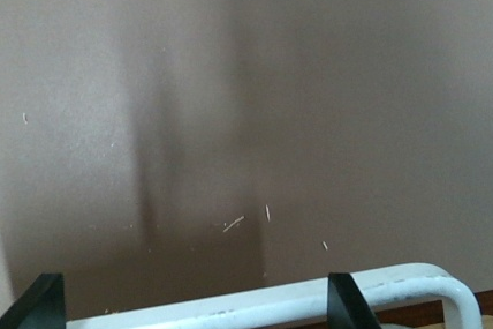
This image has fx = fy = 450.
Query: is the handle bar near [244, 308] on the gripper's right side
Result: Yes.
